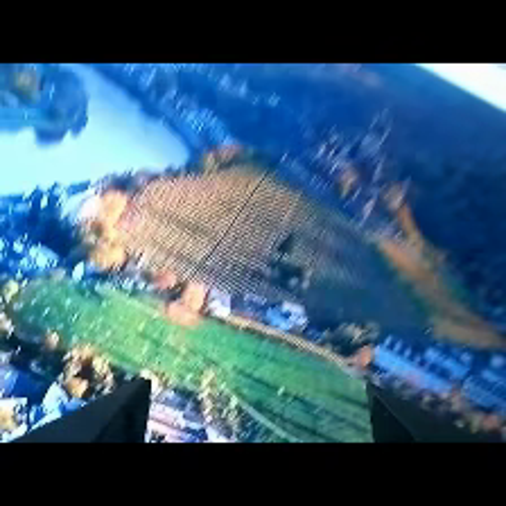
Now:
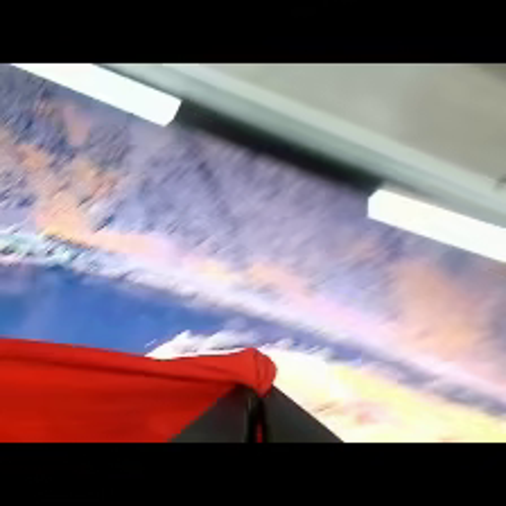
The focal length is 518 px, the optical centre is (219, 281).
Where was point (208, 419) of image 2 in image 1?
on the gripper
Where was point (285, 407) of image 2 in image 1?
on the gripper
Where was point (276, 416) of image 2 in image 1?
on the gripper
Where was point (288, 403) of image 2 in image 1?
on the gripper
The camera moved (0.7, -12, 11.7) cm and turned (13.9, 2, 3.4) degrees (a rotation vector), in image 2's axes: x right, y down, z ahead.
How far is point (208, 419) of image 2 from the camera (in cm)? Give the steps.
Match in image 1: it moves with the camera, so can't triangulate
Estimated depth: about 12.7 cm
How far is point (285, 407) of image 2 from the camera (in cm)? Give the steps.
Match in image 1: it moves with the camera, so can't triangulate
Estimated depth: about 13.8 cm
